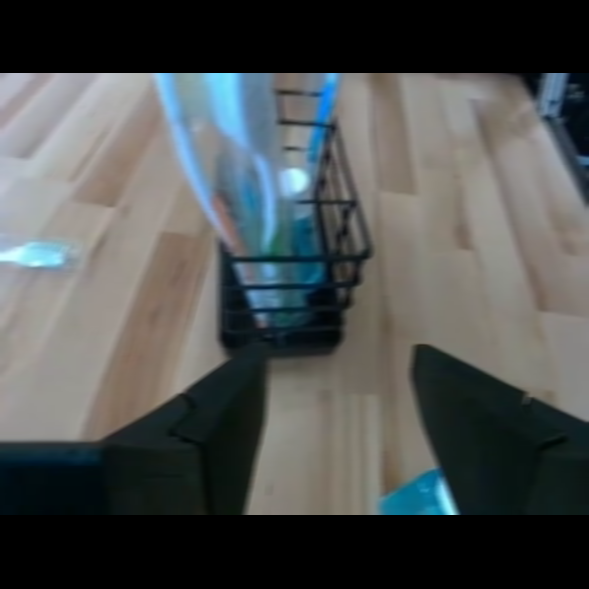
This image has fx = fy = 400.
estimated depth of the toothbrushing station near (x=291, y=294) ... 22.7 centimetres
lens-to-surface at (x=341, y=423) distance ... 24.6 centimetres
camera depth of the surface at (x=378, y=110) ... 46.8 centimetres
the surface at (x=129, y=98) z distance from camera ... 43.0 centimetres
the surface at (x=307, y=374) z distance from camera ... 26.3 centimetres
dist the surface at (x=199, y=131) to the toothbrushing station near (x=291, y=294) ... 11.0 centimetres
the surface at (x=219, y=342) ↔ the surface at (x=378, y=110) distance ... 35.3 centimetres
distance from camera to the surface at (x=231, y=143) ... 13.2 centimetres
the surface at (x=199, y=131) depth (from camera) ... 13.9 centimetres
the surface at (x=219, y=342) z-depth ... 27.0 centimetres
